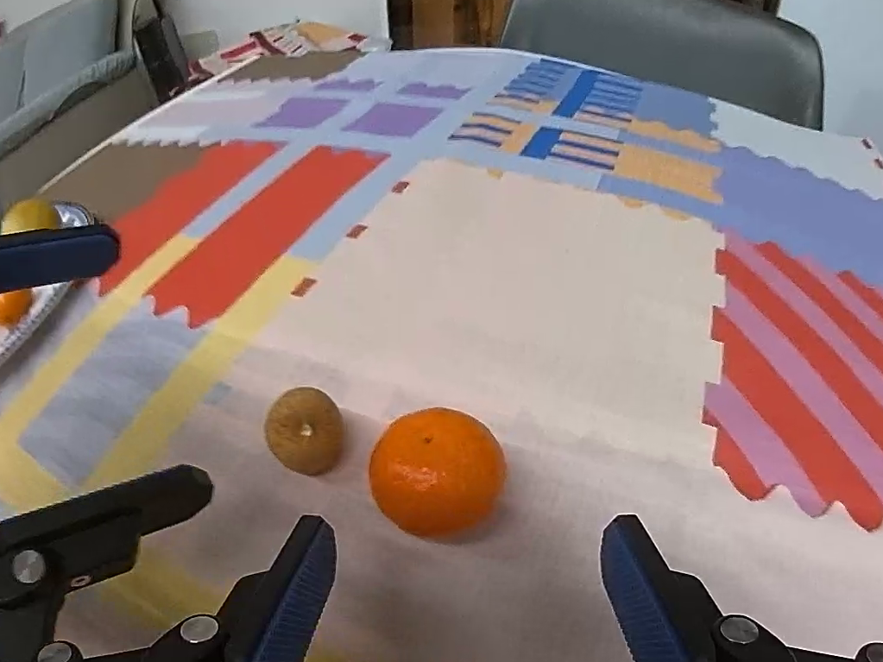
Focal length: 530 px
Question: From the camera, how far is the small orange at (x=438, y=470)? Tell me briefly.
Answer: The camera is separated from the small orange at (x=438, y=470) by 14 centimetres.

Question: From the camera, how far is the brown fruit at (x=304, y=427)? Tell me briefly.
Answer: The camera is separated from the brown fruit at (x=304, y=427) by 16 centimetres.

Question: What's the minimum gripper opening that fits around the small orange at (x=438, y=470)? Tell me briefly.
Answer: The real-world width of the small orange at (x=438, y=470) is close to 4 centimetres.

